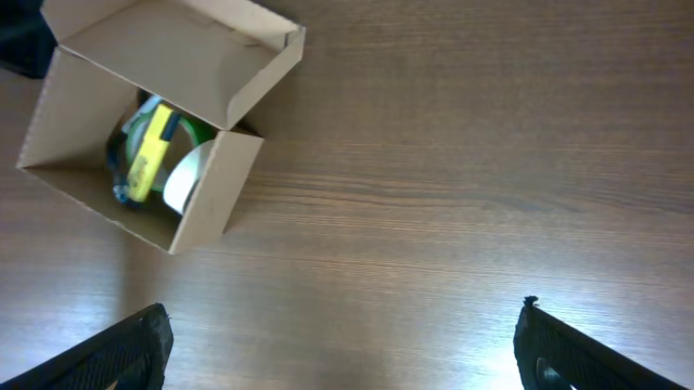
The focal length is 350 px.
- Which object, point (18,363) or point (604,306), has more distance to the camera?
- point (18,363)
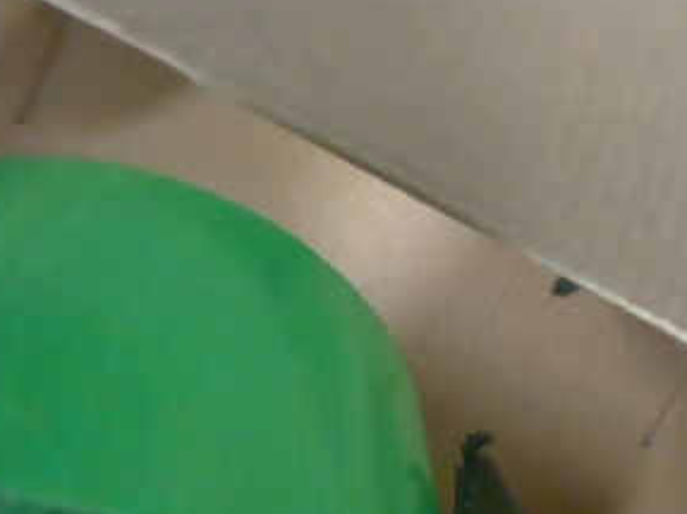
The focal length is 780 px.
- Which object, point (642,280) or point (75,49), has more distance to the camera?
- point (75,49)
